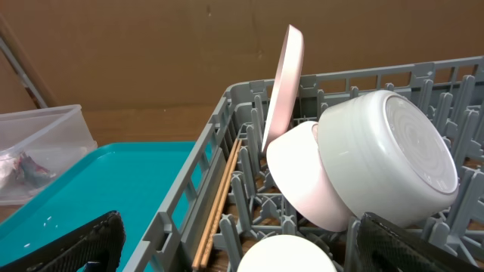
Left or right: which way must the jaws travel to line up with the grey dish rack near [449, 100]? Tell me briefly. Right.
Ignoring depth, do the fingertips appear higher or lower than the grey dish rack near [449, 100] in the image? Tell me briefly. In the image, the fingertips appear lower than the grey dish rack near [449, 100].
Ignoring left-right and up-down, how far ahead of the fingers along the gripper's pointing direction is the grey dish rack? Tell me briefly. 10.5 in in the pointing direction.
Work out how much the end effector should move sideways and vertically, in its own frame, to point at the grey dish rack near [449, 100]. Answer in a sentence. It's 11.7 in right and 1.1 in down in the gripper's frame.
